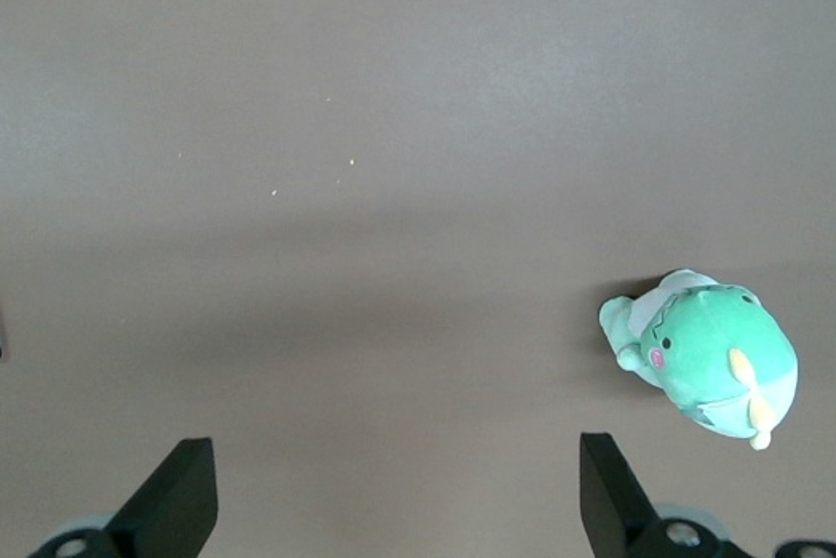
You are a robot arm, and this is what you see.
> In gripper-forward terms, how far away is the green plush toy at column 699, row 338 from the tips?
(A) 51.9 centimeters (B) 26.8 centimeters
B
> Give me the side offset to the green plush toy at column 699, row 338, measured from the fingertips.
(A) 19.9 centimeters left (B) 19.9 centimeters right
B
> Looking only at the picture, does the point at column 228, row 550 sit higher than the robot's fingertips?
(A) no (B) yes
A
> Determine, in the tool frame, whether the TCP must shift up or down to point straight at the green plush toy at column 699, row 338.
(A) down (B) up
A
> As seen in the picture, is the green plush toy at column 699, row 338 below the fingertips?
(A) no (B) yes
A
